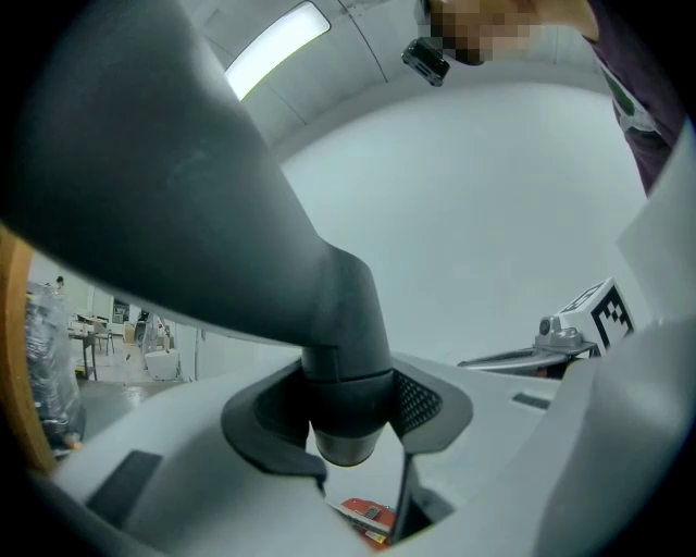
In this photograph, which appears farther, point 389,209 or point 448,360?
point 389,209

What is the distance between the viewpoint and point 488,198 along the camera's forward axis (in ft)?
1.344

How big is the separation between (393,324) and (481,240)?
0.381m

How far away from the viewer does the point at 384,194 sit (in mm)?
608

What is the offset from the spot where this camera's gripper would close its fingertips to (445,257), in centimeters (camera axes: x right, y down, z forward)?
(29.2, -11.3, 35.2)

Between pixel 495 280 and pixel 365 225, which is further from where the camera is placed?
pixel 365 225

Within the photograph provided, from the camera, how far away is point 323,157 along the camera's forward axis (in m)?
0.845

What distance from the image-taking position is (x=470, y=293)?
0.410 metres

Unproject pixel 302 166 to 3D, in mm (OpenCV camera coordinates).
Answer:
(-291, -707, 924)

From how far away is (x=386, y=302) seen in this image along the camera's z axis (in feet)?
1.728

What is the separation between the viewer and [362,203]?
65.0cm

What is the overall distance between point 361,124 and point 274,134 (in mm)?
919

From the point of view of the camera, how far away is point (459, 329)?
1.337ft

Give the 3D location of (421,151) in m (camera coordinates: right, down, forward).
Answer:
(0.306, -0.521, 0.554)

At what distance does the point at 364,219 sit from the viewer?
63.3 cm

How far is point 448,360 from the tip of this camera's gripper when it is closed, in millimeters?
447

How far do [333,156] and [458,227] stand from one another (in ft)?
2.522

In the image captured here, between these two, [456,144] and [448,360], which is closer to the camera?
[448,360]

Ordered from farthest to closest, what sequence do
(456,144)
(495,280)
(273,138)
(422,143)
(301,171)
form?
(273,138)
(301,171)
(422,143)
(456,144)
(495,280)

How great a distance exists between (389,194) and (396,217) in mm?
112

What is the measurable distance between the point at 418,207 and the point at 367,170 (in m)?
0.322

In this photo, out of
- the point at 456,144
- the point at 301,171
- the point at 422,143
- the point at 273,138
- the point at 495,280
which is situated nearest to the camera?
the point at 495,280

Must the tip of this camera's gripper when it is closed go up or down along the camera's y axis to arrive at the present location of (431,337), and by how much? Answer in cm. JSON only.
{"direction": "down", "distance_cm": 12.9}

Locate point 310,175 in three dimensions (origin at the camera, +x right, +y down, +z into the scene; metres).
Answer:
(-0.221, -0.593, 0.863)

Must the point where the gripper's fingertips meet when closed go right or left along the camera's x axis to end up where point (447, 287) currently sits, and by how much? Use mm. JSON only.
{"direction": "right", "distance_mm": 288}

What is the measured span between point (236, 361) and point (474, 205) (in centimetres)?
148.1

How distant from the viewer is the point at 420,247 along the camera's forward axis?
50.6 centimetres
